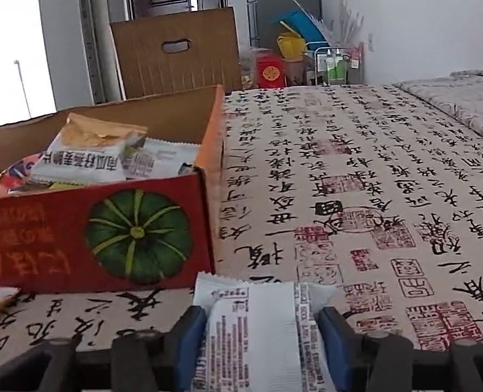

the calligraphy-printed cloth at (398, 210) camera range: 28.0cm
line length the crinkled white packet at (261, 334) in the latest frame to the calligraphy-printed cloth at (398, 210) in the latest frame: 19.1cm
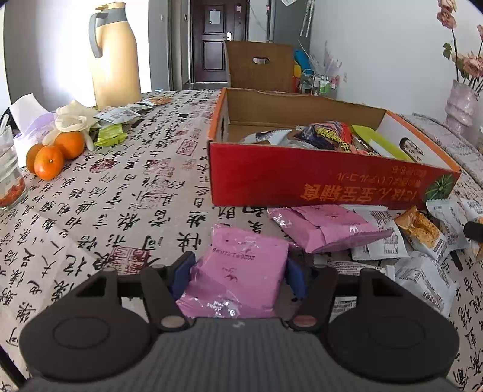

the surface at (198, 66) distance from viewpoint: 401.1cm
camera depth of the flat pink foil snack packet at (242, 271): 12.4cm
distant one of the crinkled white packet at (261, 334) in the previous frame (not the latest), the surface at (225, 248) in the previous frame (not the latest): the surface at (225, 248) in the previous frame (not the latest)
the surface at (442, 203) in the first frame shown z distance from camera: 28.4cm
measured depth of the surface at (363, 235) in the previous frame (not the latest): 25.7cm
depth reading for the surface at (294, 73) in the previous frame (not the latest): 224.0cm
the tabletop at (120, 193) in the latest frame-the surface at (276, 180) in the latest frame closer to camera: the surface at (276, 180) in the latest frame
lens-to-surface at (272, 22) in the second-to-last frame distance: 288.8cm
